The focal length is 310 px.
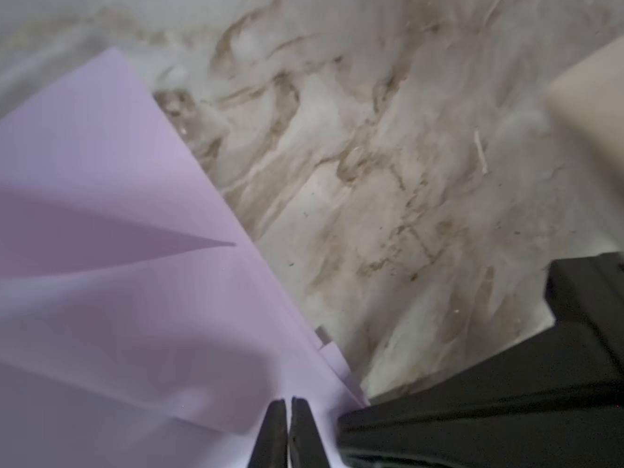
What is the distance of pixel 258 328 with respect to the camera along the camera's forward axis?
10.2cm

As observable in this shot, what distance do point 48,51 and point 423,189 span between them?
0.127m

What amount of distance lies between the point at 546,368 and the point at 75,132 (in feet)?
0.454

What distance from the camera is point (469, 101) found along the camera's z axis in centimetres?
13.9

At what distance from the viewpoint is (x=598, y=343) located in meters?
0.087

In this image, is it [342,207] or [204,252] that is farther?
[342,207]

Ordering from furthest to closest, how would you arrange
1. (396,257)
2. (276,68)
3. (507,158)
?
1. (507,158)
2. (396,257)
3. (276,68)

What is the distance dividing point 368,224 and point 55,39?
0.349 feet

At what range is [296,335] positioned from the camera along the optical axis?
108 millimetres

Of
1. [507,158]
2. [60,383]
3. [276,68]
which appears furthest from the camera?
[507,158]

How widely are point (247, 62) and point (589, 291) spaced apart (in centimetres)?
12.2

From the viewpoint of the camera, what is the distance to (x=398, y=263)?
0.414 ft

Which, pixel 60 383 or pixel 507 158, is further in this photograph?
pixel 507 158

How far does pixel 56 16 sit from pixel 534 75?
0.186m

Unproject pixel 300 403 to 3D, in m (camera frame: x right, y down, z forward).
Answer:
(-0.004, 0.046, 0.091)

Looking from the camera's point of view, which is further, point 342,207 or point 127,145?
point 342,207

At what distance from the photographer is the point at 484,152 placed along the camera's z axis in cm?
14.4

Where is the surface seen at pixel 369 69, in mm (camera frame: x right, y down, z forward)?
(21, -56, 119)

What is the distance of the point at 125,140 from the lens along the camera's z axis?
0.276 feet

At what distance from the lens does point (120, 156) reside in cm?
8.4

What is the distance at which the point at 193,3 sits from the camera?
93 mm

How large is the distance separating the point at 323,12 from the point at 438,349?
0.129 meters

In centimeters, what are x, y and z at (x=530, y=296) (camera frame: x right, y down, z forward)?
(10.5, 2.9, 15.9)
